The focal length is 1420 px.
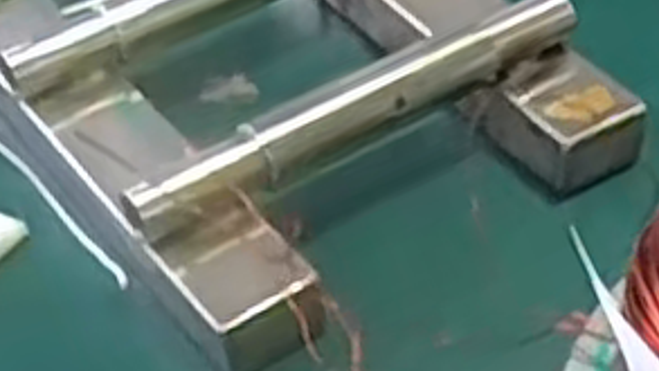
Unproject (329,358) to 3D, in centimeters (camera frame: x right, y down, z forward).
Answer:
(0.0, 5.5, 44.8)

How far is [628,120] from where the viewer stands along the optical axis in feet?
1.60

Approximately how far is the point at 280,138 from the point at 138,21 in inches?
3.67

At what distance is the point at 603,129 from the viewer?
486 mm

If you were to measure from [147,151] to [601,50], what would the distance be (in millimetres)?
206

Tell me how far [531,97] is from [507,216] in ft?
0.14

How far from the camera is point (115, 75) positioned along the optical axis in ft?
1.70

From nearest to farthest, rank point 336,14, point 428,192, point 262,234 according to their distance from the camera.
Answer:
point 262,234 < point 428,192 < point 336,14

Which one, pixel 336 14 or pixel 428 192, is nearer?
pixel 428 192

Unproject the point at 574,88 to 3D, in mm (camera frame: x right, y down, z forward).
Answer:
(87, -34, 499)

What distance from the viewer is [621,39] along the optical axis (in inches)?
23.28

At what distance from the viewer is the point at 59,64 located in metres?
0.51

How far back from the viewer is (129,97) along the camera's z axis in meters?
0.52

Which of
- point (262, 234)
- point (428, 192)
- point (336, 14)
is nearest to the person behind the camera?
point (262, 234)

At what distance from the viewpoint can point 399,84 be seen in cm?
47.8

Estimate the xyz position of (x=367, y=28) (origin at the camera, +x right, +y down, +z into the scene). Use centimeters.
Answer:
(1.5, -6.3, 56.8)

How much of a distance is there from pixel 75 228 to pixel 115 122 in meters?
0.04

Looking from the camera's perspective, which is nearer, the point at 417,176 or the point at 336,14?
the point at 417,176

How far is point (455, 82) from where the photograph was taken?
1.602 feet

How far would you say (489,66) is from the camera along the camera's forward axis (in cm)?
49.3

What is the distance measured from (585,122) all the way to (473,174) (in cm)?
4.7
